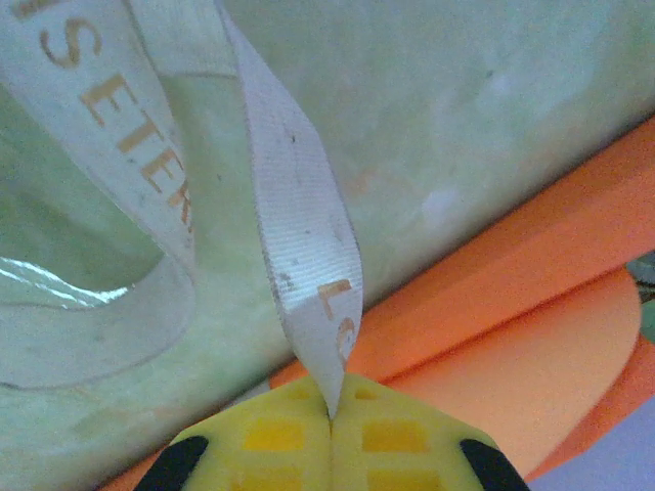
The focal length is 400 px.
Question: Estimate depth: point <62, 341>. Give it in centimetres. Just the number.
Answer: 12.3

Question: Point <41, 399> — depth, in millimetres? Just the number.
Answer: 133

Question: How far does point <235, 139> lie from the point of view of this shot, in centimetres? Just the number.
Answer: 10.7

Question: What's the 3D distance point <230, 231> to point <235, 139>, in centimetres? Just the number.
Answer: 3.0

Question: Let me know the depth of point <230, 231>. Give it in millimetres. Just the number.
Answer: 124

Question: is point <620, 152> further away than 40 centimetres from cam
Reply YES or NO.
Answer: NO

